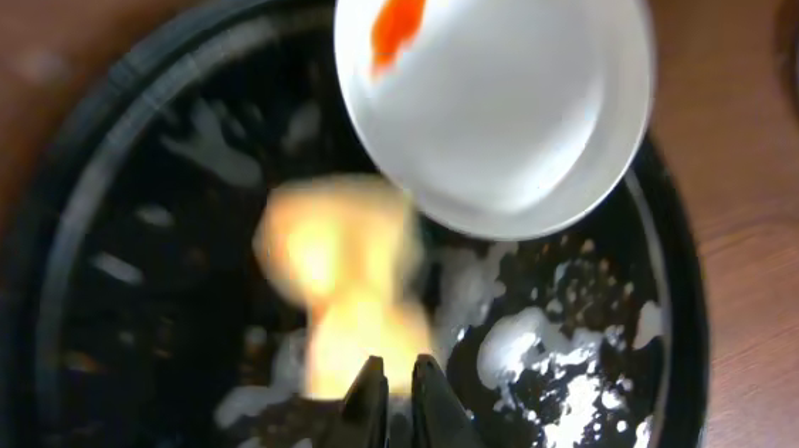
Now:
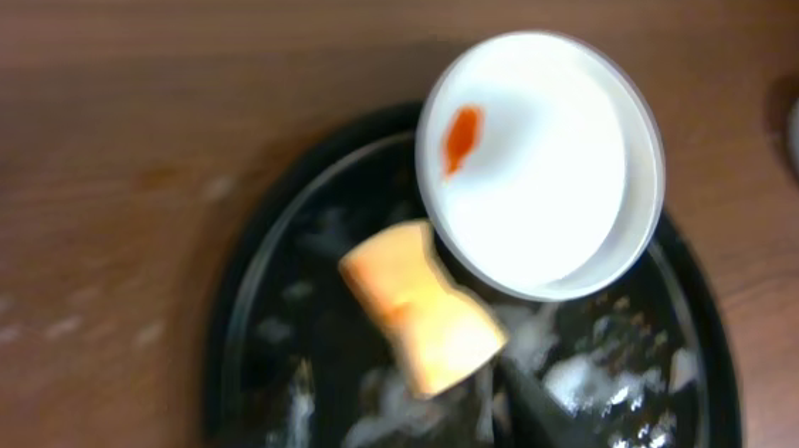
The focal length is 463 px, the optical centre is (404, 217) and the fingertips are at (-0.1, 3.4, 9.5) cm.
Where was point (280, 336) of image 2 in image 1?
[126, 280]
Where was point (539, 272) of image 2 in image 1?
[494, 197]
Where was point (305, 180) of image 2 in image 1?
[165, 65]
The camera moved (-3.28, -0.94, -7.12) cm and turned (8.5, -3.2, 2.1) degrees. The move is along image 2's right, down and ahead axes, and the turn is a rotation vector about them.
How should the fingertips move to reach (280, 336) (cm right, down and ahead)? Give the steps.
Same point in image 1: (126, 280)
Lens distortion: small
With the camera's turn undone = (126, 280) rotated by (-8.5, 3.2, -2.1) degrees = (155, 359)
Disparity in x = 155 - 280 = -125 px
Pixels from centre = 155 - 404 = -249 px
Depth = (focal length * move right - pixels from centre * move ahead) / disparity = (463 * (-3.28) - (-249) * (-7.12)) / (-125) = (-1518.64 - 1772.88) / (-125) = -3291.52 / (-125) = 26.3 cm
Right of the camera = (x - centre x) * depth / focal length = (280 - 404) * 26.3 / 463 = -7.0 cm
Down from the camera = (y - centre y) * depth / focal length = (336 - 217) * 26.3 / 463 = 6.8 cm
From the fingertips = (right, down, depth) - fingertips = (-7.0, 6.8, 26.3) - (-0.1, 3.4, 9.5) = (-6.9, 3.4, 16.8) cm
If I closed now, would that point be between the fingertips? no
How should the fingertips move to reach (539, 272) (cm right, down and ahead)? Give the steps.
Same point in image 1: (494, 197)
Lens distortion: small, but there's too little parallax to triangulate reliably
Depth ≈ 32.1 cm
Right of the camera = (x - centre x) * depth / focal length = (539 - 404) * 32.1 / 463 = 9.4 cm
Down from the camera = (y - centre y) * depth / focal length = (272 - 217) * 32.1 / 463 = 3.8 cm
From the fingertips = (right, down, depth) - fingertips = (9.4, 3.8, 32.1) - (-0.1, 3.4, 9.5) = (9.5, 0.4, 22.6) cm
If I closed now, would that point be between the fingertips? no
